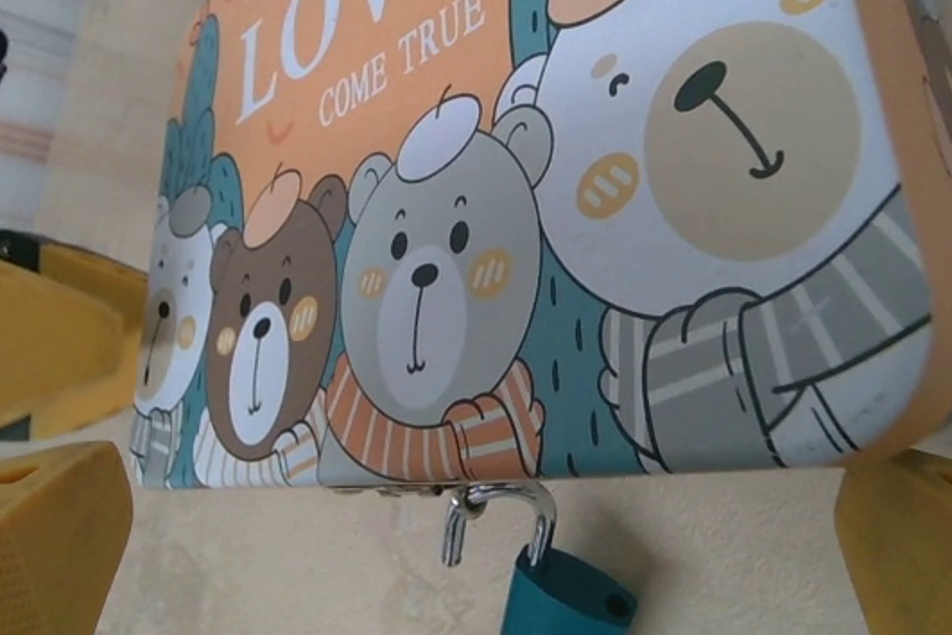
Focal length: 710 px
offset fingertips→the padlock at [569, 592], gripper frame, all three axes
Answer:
Right by 18 millimetres; down by 56 millimetres; forward by 23 millimetres.
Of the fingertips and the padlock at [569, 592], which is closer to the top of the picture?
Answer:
The fingertips.
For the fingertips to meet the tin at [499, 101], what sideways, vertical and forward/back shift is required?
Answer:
Right by 2 millimetres; up by 43 millimetres; forward by 26 millimetres.
